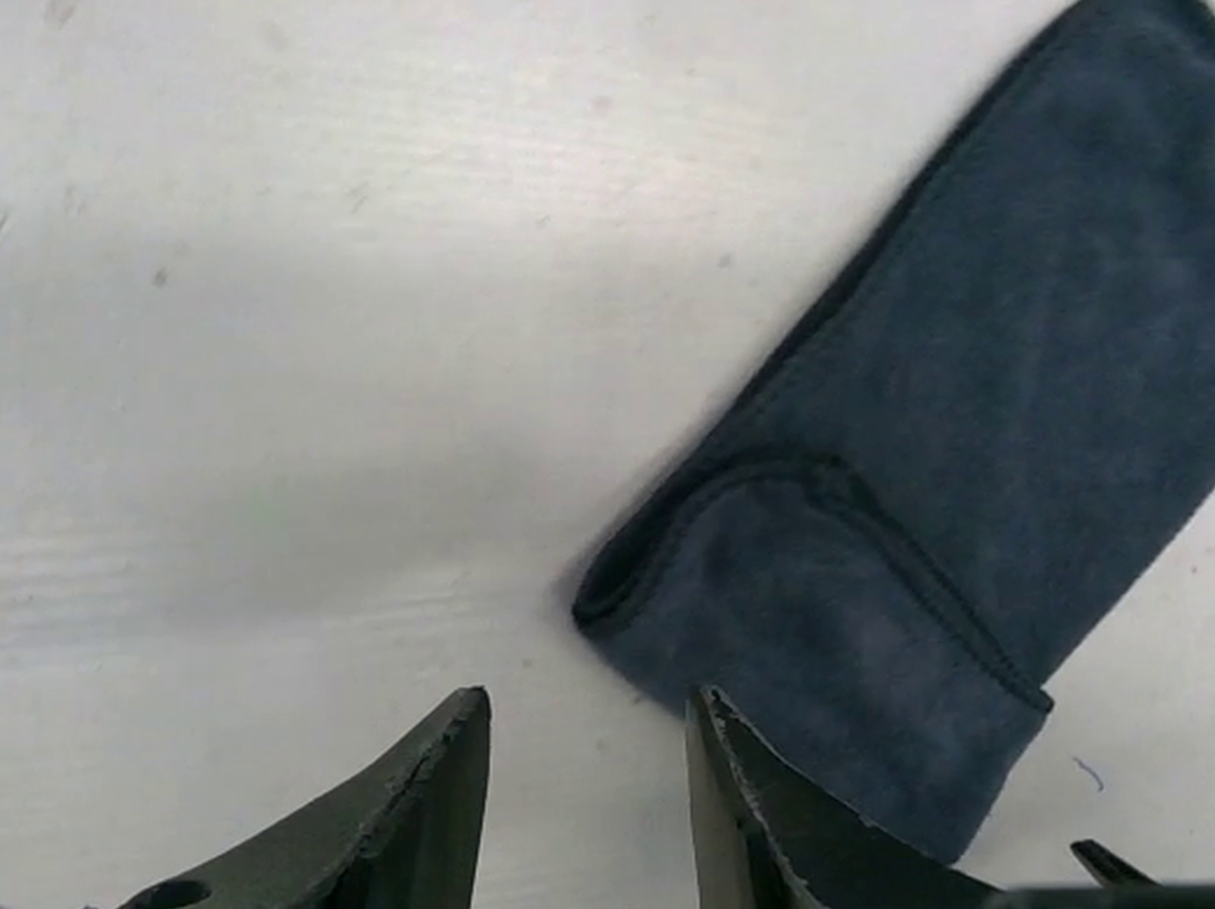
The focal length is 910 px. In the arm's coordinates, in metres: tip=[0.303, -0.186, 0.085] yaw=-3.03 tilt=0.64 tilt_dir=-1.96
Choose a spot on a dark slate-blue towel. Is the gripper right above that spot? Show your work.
Dark slate-blue towel: pixel (1104, 285)
Going straight down, the gripper lands at: (496, 569)
Gap right in the image ≈ 0.168 m
Gap up in the image ≈ 0.066 m
Image right, in the arm's axes = (cos(yaw), sin(yaw)) = (cos(-3.03), sin(-3.03)) = (-0.994, -0.111)
Image up, in the arm's axes = (-sin(yaw), cos(yaw)) = (0.111, -0.994)
Move = gap right × image right + gap up × image up = 0.168 × (-0.994, -0.111) + 0.066 × (0.111, -0.994) = (-0.160, -0.084) m
Goal = tip + move = (0.303, -0.186) + (-0.160, -0.084) = (0.143, -0.270) m
Length of the move = √((-0.160)² + (-0.084)²) = 0.181 m
Lined up (within 0.02 m)? 0.181 ≥ 0.02, so no
